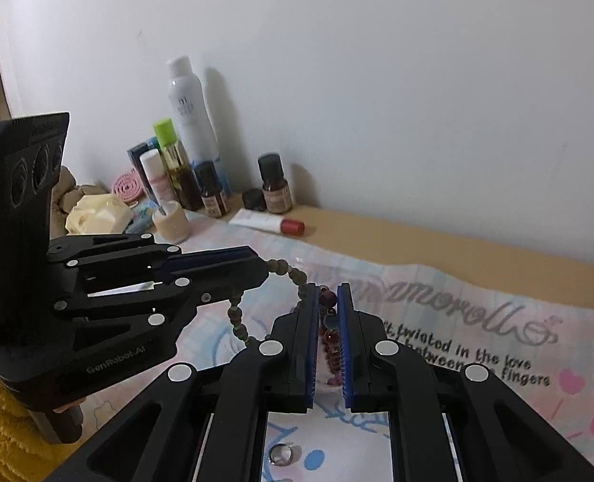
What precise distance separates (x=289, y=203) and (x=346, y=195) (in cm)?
8.1

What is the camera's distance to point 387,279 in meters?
0.29

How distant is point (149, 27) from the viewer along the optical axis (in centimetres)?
36.0

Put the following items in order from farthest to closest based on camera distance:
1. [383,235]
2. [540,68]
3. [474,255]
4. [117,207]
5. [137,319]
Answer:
[117,207]
[383,235]
[474,255]
[540,68]
[137,319]

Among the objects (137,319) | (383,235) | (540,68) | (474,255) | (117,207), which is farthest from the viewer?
(117,207)

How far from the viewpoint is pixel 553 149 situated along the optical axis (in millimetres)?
206

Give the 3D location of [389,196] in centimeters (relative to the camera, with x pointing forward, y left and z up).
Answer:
(35.8, -11.7, 5.7)

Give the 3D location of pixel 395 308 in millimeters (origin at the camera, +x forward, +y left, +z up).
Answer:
(256, -90, -64)

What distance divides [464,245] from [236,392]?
1.067 ft

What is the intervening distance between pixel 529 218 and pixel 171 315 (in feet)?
1.20

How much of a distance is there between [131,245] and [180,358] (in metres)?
0.15

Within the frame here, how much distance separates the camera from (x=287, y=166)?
41.6 centimetres

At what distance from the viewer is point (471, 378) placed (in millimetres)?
60

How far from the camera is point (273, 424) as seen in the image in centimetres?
20.2

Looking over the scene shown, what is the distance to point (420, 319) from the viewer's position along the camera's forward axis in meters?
0.24

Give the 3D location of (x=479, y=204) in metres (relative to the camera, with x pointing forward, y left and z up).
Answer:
(0.296, -0.214, 0.041)

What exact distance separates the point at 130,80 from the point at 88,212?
0.29 meters

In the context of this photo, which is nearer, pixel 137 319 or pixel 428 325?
pixel 137 319

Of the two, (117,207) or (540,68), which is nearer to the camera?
(540,68)

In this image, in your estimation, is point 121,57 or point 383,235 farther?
point 121,57

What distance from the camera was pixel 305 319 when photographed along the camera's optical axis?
0.317ft

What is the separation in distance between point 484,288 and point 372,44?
284 millimetres

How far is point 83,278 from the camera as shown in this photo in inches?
5.13
